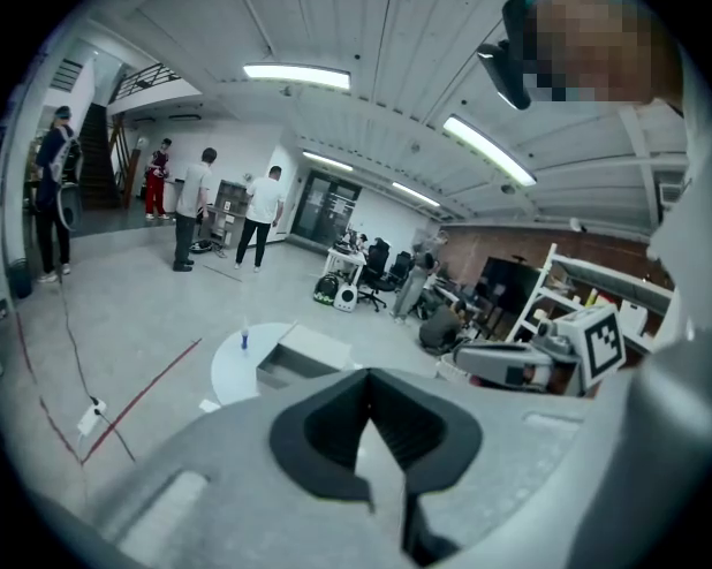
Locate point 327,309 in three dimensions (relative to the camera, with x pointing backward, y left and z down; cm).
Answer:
(-276.3, 45.5, 40.0)

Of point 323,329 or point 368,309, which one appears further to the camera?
point 368,309

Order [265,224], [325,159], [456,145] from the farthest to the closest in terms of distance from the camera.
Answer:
[325,159], [265,224], [456,145]

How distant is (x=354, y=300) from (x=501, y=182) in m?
3.263

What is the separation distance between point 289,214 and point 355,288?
419.0 centimetres

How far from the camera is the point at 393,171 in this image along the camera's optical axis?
13.136ft

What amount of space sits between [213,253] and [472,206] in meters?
6.174

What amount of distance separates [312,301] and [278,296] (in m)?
0.562

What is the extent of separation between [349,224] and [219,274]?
4.265 metres

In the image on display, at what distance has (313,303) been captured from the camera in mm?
2774

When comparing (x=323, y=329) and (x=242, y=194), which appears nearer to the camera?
(x=323, y=329)

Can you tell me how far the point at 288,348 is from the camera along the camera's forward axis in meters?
0.611

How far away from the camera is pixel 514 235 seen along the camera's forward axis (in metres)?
2.814

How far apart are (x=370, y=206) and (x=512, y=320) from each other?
500.1 cm

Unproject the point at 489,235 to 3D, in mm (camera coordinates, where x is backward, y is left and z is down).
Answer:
(-3546, -3262, -1207)

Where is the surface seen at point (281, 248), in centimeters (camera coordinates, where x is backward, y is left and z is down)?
(-494.8, 223.6, -109.0)

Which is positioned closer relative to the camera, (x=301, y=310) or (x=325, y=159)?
(x=301, y=310)

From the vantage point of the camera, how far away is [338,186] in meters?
5.416

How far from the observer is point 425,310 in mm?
3849

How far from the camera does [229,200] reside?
3.231 meters

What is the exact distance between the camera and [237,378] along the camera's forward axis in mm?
476

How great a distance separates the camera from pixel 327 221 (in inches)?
225.75

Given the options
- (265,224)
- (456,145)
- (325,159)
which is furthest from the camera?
(325,159)
